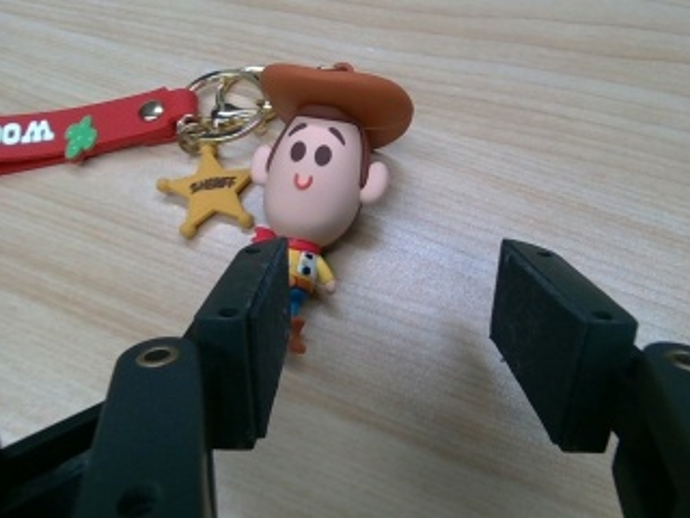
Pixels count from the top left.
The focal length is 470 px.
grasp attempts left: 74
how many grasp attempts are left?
there are 74 grasp attempts left.

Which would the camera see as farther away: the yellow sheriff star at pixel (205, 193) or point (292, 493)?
The yellow sheriff star at pixel (205, 193).

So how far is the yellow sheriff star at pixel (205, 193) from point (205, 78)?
About 45 millimeters.

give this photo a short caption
cartoon figure keychain near an open gripper

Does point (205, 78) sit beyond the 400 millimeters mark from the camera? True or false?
False.

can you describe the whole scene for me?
a keychain with a little cartoon cowboy figure in a brown hat lies on a light wood-grain surface, along with a yellow star charm and a red strap. two black gripper jaws reach in from the bottom of the view, with the left one partly covering the figure's body.

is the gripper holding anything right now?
no, the jaws are open and empty

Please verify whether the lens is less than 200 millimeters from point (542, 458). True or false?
True.

